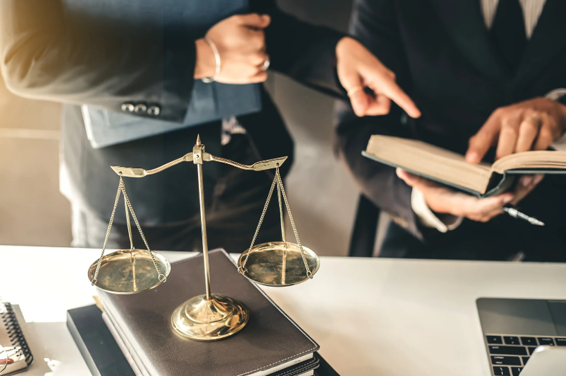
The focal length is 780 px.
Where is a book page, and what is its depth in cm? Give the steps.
Pixel: (429, 161)
Edges: (368, 143), (488, 181)
Apparent size = sqrt((488 - 368)^2 + (181 - 143)^2) = 126 px
Physical size ≈ 15.8 cm
Distance = focal length * physical size / apparent size = 780 * 15.8 / 126 = 97.8 cm
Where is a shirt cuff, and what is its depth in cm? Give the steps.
Pixel: (431, 216)
Edges: (411, 199), (454, 228)
Apparent size = sqrt((454 - 411)^2 + (228 - 199)^2) = 52 px
Physical size ≈ 7.2 cm
Distance = focal length * physical size / apparent size = 780 * 7.2 / 52 = 108.0 cm
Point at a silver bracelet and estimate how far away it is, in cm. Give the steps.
Pixel: (215, 59)
Edges: (213, 41), (213, 82)
Apparent size = 82 - 41 = 41 px
Physical size ≈ 5.2 cm
Distance = focal length * physical size / apparent size = 780 * 5.2 / 41 = 98.9 cm
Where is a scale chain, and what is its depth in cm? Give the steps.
Pixel: (280, 209)
Edges: (278, 165), (308, 277)
Apparent size = sqrt((308 - 278)^2 + (277 - 165)^2) = 116 px
Physical size ≈ 11.6 cm
Distance = focal length * physical size / apparent size = 780 * 11.6 / 116 = 78.0 cm
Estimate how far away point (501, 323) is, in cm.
90.9
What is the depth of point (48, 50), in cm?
94.8
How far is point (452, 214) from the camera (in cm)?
106.5
